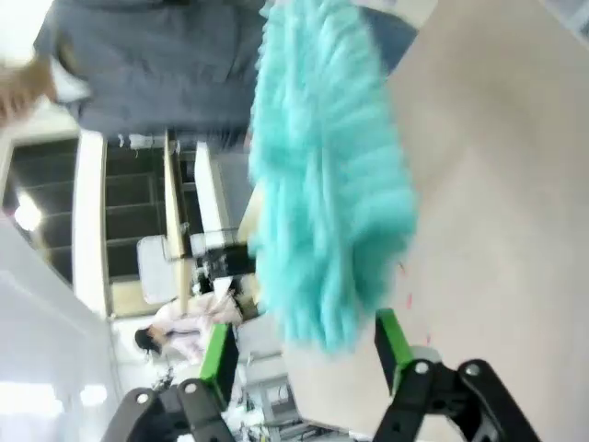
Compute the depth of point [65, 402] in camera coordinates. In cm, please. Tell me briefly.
Seen from the camera, point [65, 402] lies at a depth of 255 centimeters.

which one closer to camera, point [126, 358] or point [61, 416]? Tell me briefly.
Point [126, 358] and point [61, 416] differ in depth, and the closer of them is point [61, 416].

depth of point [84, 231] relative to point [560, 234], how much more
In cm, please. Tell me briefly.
Taking point [560, 234] as the reference, point [84, 231] is farther away by 439 centimeters.

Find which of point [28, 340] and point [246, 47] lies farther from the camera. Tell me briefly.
Of point [28, 340] and point [246, 47], the one farther from the camera is point [28, 340].

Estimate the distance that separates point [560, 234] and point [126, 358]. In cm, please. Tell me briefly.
The distance from point [560, 234] to point [126, 358] is 604 centimeters.

